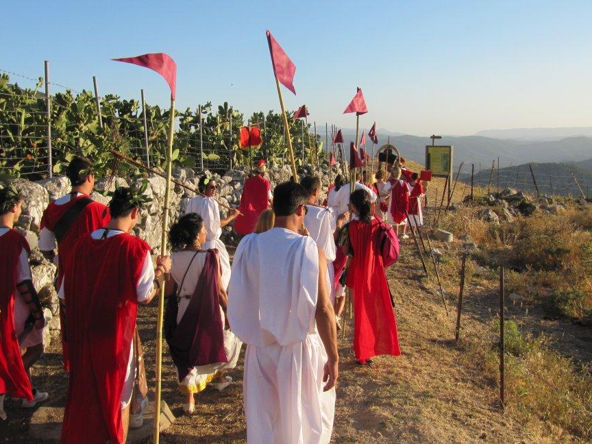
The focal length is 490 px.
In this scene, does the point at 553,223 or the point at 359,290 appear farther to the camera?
the point at 553,223

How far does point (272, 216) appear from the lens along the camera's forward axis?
3329 millimetres

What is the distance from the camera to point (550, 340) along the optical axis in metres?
6.96

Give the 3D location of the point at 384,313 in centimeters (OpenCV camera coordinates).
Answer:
(90, 94, 501)

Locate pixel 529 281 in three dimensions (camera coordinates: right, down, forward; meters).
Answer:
(4.41, 1.14, 9.32)

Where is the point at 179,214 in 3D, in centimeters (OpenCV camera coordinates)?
(-234, -16, 978)

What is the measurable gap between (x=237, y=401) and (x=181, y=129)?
9075mm

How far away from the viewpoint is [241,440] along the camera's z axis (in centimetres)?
386

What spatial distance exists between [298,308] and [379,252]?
7.72ft

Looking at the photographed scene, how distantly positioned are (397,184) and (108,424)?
8192mm

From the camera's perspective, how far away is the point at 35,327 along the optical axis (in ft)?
13.2

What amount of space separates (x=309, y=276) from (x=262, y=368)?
0.69m

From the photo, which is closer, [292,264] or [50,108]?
[292,264]

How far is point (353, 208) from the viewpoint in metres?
5.11

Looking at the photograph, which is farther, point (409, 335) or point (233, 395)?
point (409, 335)

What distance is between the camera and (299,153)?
19.5 m

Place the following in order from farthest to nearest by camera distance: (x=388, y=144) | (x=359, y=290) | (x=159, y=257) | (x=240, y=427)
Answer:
1. (x=388, y=144)
2. (x=359, y=290)
3. (x=240, y=427)
4. (x=159, y=257)

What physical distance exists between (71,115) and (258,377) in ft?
21.5

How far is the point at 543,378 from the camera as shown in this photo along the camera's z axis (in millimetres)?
5507

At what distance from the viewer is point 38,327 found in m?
4.04

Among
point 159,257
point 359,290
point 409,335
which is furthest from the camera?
point 409,335

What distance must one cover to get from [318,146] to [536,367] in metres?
16.7

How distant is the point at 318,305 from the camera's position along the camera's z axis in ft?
9.18
